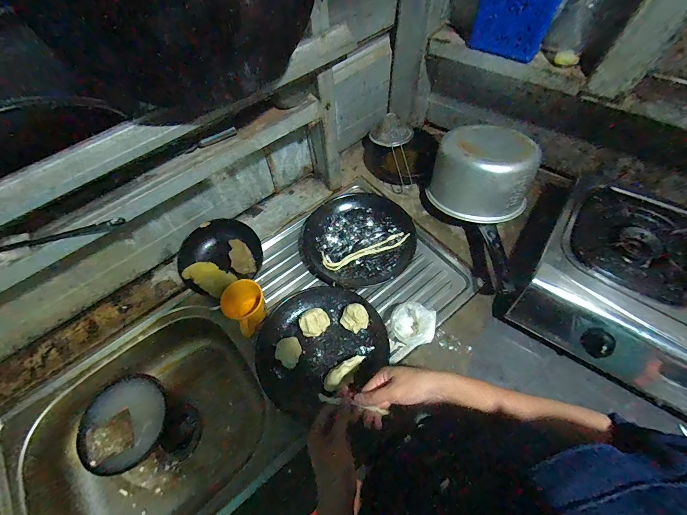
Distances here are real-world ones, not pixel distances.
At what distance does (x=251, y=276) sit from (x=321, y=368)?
261 mm

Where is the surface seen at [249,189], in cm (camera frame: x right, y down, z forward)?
(-22.7, -16.4, 75.5)

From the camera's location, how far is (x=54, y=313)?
64.0 cm

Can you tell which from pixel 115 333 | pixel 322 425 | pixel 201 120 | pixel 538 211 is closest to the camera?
pixel 322 425

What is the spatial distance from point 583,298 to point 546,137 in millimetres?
420

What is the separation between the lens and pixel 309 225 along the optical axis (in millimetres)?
780

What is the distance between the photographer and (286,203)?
82.3 cm

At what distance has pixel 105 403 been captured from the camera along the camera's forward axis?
661mm

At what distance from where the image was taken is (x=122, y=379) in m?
0.688

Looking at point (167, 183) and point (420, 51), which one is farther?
point (420, 51)

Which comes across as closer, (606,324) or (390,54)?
(606,324)

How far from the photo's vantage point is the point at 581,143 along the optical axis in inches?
28.42

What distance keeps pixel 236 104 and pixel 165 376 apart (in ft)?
1.997

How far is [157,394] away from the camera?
70.2 cm

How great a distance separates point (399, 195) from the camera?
826 mm

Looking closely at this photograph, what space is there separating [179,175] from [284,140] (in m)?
0.267

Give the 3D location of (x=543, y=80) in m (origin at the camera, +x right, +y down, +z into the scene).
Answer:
(0.414, -0.366, 0.649)

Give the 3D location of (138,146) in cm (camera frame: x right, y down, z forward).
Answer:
(-28.4, -15.4, 43.4)

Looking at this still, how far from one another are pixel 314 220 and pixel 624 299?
2.093 feet

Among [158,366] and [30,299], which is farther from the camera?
[158,366]

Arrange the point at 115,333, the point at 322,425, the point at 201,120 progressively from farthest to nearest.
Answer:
the point at 115,333 > the point at 201,120 > the point at 322,425

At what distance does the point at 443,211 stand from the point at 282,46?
478 mm

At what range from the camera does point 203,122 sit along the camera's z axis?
51.9cm
